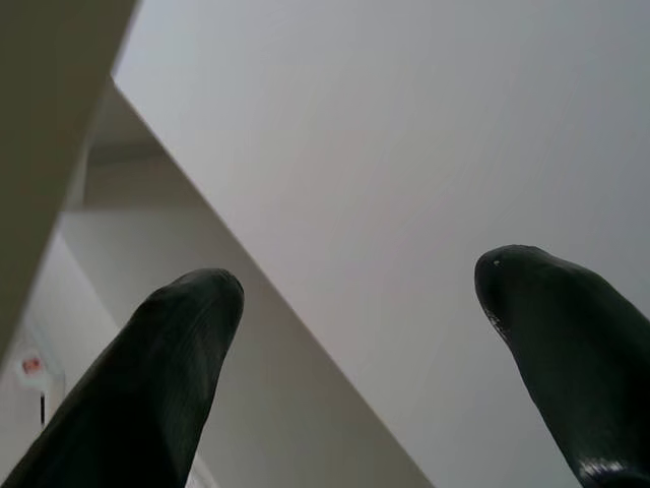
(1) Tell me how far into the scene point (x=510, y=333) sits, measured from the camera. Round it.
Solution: ~0.09 m.
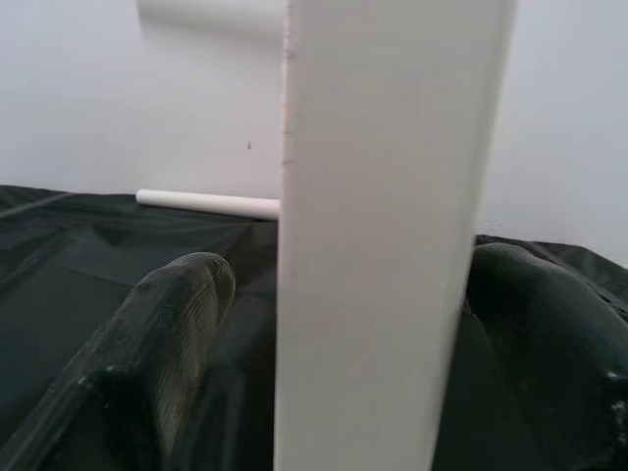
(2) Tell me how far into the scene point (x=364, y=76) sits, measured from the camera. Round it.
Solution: ~0.07 m.
